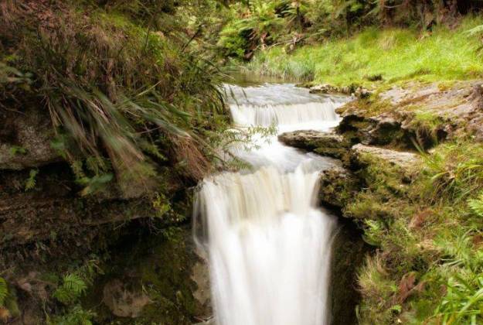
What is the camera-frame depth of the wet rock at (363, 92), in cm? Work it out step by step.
Edge pixels: (351, 92), (370, 95)
Actual size across the line of sight ≈ 33.8 cm
Size in pixels = √((370 - 351)² + (95 - 92)²) = 19 px
Focal length ≈ 360 px
Depth = focal length · actual size / size in pixels = 360 · 33.8 / 19 = 640.4 cm
